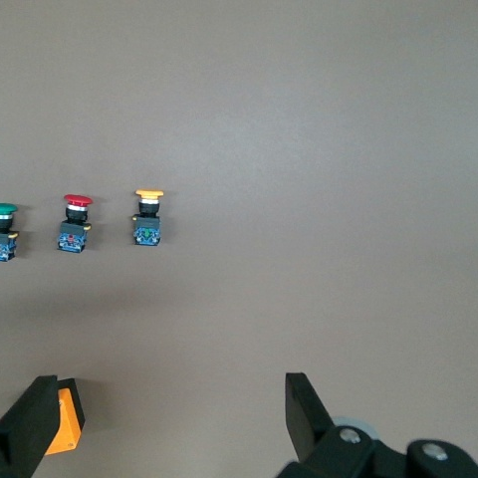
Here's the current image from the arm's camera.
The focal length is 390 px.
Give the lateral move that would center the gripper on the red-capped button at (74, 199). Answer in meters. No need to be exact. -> Just about 0.15 meters left.
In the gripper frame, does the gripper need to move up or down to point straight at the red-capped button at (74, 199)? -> Go up.
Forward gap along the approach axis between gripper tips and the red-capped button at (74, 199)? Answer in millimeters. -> Still 376 millimeters.
